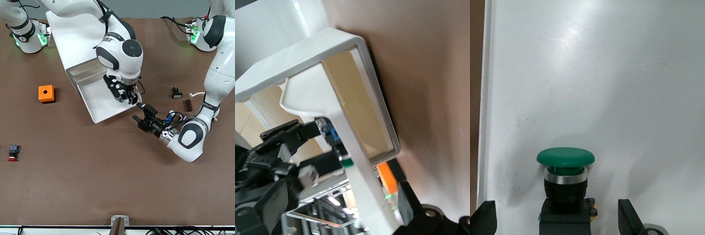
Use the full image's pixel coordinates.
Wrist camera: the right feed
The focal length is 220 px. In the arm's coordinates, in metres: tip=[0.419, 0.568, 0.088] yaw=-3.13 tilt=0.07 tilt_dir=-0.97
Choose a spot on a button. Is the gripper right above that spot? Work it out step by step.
Button: at (565, 202)
Going straight down, the gripper lands at: (558, 198)
Error right in the picture ≈ 0.005 m
Error up in the picture ≈ -0.003 m
Picture right, in the arm's axes = (cos(yaw), sin(yaw)) = (cos(-3.13), sin(-3.13)) = (-1.000, -0.012)
Picture up, in the arm's axes = (-sin(yaw), cos(yaw)) = (0.012, -1.000)
Move = error right × picture right + error up × picture up = 0.005 × (-1.000, -0.012) + (-0.003) × (0.012, -1.000) = (-0.005, 0.003) m
Goal = tip + move = (0.419, 0.568) + (-0.005, 0.003) = (0.414, 0.571) m
Distance to move = √((-0.005)² + 0.003²) = 0.006 m
Lined up (within 0.02 m)? 0.006 < 0.02, so yes
